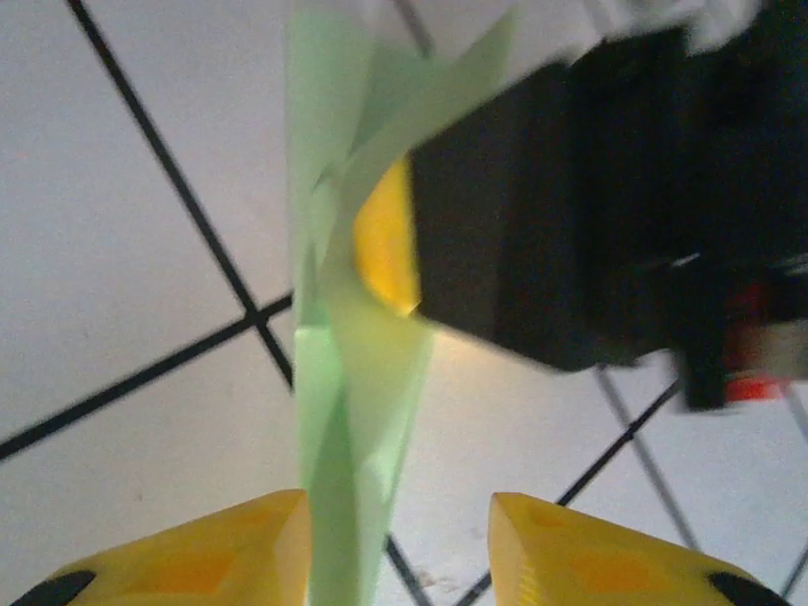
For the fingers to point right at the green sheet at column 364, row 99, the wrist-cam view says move up.
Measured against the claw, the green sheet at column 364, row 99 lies left.
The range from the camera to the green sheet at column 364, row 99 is 167 millimeters.
